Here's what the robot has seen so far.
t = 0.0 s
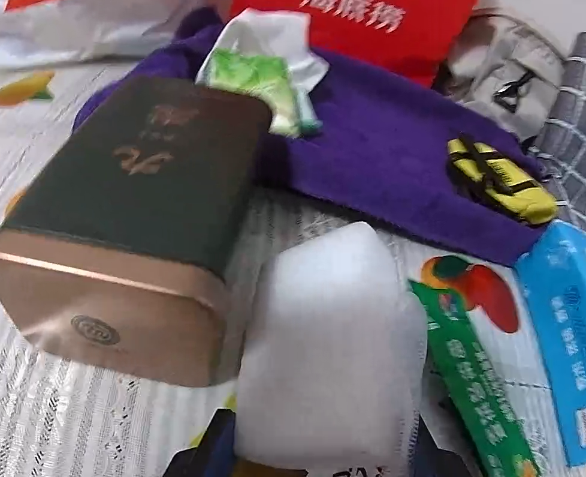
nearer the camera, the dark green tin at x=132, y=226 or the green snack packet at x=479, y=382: the dark green tin
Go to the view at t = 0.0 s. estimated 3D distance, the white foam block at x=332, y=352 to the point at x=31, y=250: 9 centimetres
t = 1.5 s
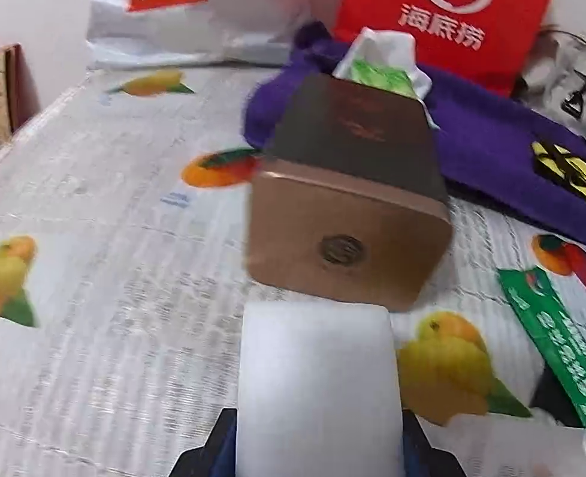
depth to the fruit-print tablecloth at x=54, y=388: 12 centimetres
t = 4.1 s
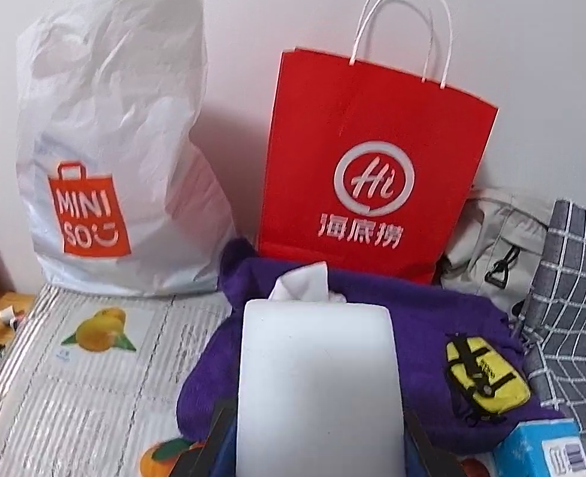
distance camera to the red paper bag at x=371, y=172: 38 centimetres
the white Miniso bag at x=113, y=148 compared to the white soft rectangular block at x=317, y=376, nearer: the white soft rectangular block
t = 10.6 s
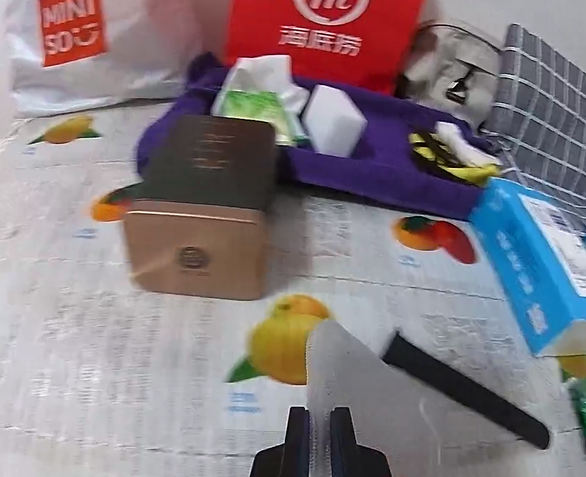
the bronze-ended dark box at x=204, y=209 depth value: 18 centimetres
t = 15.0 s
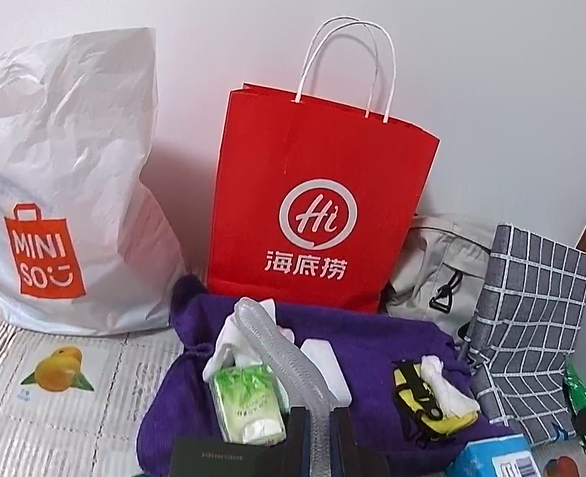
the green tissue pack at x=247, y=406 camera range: 30 centimetres
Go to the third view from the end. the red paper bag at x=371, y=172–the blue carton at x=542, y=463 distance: 33 centimetres
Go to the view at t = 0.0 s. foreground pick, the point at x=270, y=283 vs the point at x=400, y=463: the point at x=400, y=463
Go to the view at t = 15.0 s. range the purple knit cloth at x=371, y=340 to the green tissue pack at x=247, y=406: 21 centimetres
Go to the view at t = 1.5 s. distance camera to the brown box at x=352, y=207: 13 centimetres
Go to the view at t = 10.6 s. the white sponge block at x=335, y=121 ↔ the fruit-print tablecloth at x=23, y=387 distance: 32 centimetres
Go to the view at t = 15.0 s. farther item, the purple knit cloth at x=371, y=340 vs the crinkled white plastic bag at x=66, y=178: the purple knit cloth
